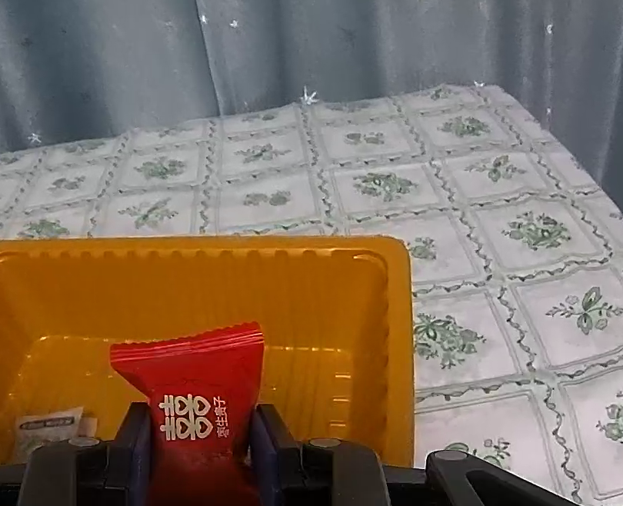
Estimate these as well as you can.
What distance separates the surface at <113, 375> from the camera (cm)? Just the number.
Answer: 33.4
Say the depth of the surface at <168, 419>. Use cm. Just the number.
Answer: 13.1
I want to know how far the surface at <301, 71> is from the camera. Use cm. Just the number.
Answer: 67.2
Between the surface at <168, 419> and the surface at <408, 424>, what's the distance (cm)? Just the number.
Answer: 12.5
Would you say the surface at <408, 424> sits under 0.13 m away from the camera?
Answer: No
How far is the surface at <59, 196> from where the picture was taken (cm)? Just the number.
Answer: 52.1
